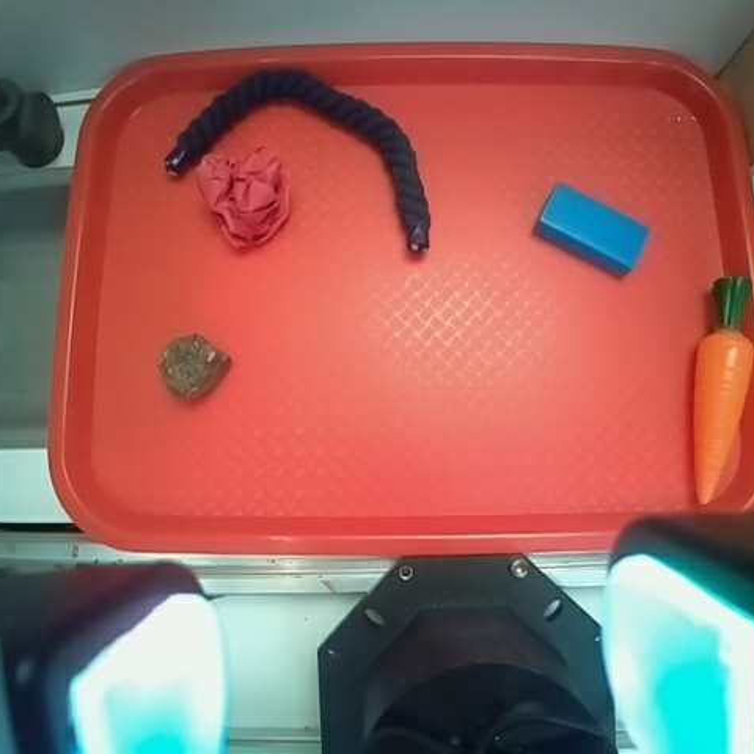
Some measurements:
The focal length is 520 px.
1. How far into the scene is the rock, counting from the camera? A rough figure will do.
roughly 27 cm
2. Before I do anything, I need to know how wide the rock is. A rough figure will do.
roughly 3 cm
